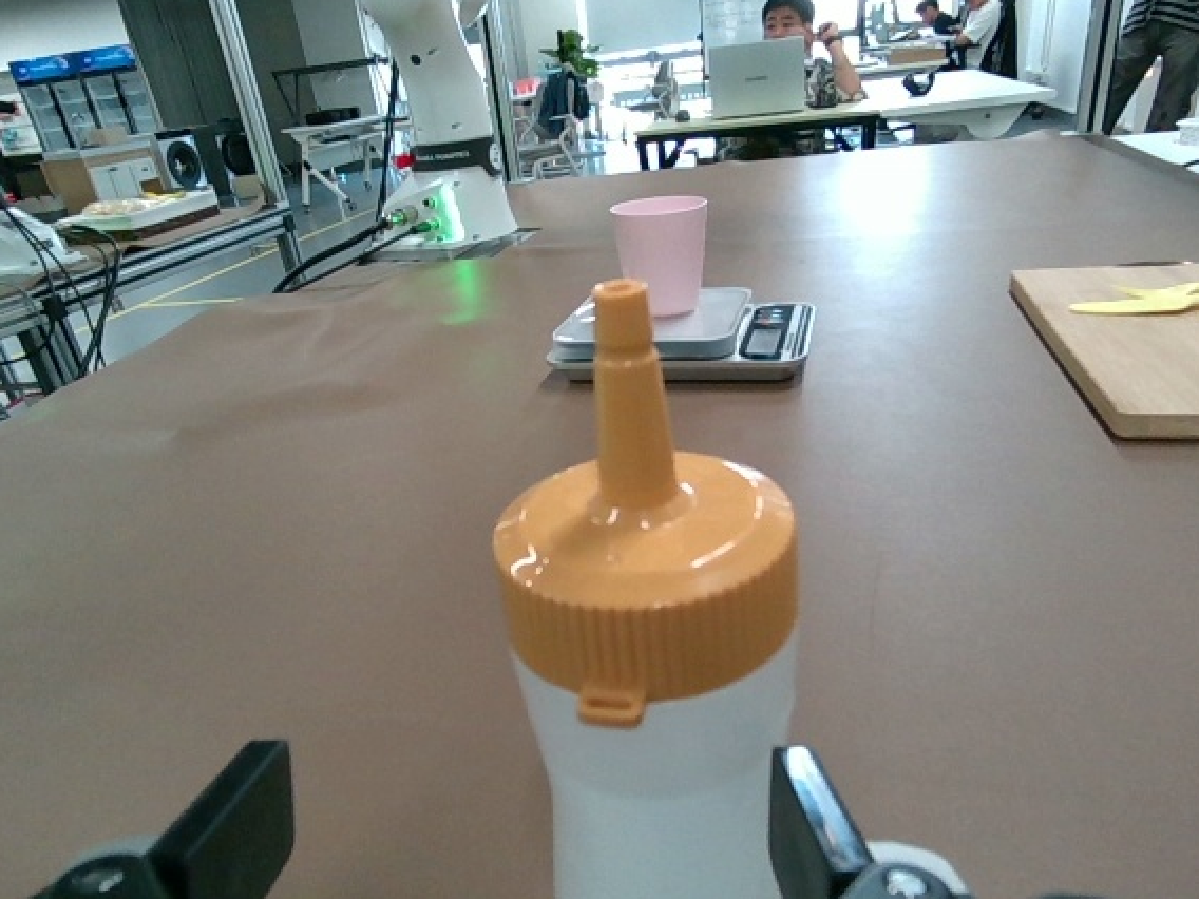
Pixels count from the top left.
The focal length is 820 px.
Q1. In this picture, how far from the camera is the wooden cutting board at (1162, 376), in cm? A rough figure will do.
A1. 50 cm

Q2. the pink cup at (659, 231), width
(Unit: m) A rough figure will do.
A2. 0.07 m

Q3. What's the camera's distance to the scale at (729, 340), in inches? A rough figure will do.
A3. 24 in

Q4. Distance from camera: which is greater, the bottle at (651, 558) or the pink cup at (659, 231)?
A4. the pink cup

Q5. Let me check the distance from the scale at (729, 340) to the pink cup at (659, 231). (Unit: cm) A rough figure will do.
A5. 10 cm

